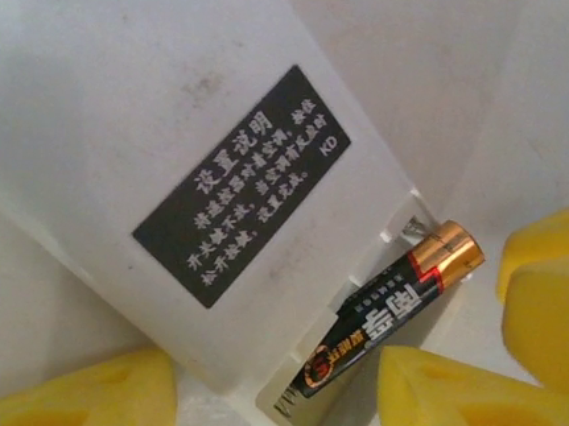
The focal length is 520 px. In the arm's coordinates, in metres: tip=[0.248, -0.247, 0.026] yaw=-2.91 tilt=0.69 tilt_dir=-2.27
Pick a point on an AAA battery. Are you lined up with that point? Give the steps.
AAA battery: at (391, 314)
Spot straight below the gripper: (274, 373)
Error right in the image ~ 0.021 m
Error up in the image ~ 0.008 m
Image right, in the arm's axes = (cos(yaw), sin(yaw)) = (cos(-2.91), sin(-2.91)) = (-0.973, -0.230)
Image up, in the arm's axes = (-sin(yaw), cos(yaw)) = (0.230, -0.973)
Move = error right * image right + error up * image up = 0.021 * (-0.973, -0.230) + 0.008 * (0.230, -0.973) = (-0.019, -0.013) m
New position = tip + move = (0.248, -0.247) + (-0.019, -0.013) = (0.229, -0.260) m
Distance to move = sqrt((-0.019)**2 + (-0.013)**2) = 0.023 m
Lined up (within 0.02 m)? 0.023 >= 0.02, so no
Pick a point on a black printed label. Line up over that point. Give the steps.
Black printed label: at (240, 187)
Spot straight below the gripper: (274, 373)
Error right in the image ~ -0.010 m
Error up in the image ~ 0.034 m
Image right, in the arm's axes = (cos(yaw), sin(yaw)) = (cos(-2.91), sin(-2.91)) = (-0.973, -0.230)
Image up, in the arm's axes = (-sin(yaw), cos(yaw)) = (0.230, -0.973)
Move = error right * image right + error up * image up = -0.010 * (-0.973, -0.230) + 0.034 * (0.230, -0.973) = (0.018, -0.031) m
New position = tip + move = (0.248, -0.247) + (0.018, -0.031) = (0.266, -0.278) m
Distance to move = sqrt(0.018**2 + (-0.031)**2) = 0.036 m
Lined up already (within 0.02 m)? 0.036 >= 0.02, so no
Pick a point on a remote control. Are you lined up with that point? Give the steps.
Remote control: at (95, 49)
Spot straight below the gripper: (274, 373)
Error right in the image ~ -0.032 m
Error up in the image ~ 0.053 m
Image right, in the arm's axes = (cos(yaw), sin(yaw)) = (cos(-2.91), sin(-2.91)) = (-0.973, -0.230)
Image up, in the arm's axes = (-sin(yaw), cos(yaw)) = (0.230, -0.973)
Move = error right * image right + error up * image up = -0.032 * (-0.973, -0.230) + 0.053 * (0.230, -0.973) = (0.043, -0.044) m
New position = tip + move = (0.248, -0.247) + (0.043, -0.044) = (0.291, -0.291) m
Distance to move = sqrt(0.043**2 + (-0.044)**2) = 0.062 m
Lined up (within 0.02 m)? 0.062 >= 0.02, so no
